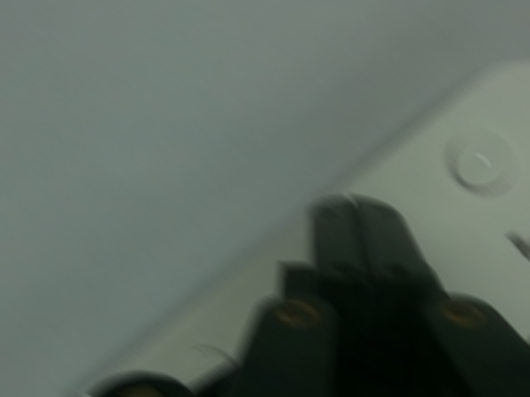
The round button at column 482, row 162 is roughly 15 millimetres across.
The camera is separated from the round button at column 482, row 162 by 117 millimetres.
